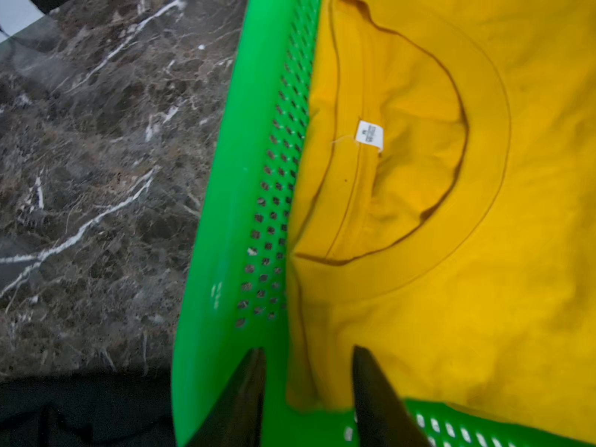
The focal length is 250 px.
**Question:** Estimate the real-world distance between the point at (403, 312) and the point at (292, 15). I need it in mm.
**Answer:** approx. 160 millimeters

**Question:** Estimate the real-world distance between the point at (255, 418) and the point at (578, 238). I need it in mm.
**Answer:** approx. 163 millimeters

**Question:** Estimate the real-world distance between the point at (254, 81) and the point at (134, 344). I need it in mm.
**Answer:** approx. 224 millimeters

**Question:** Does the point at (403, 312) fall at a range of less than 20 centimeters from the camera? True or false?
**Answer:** true

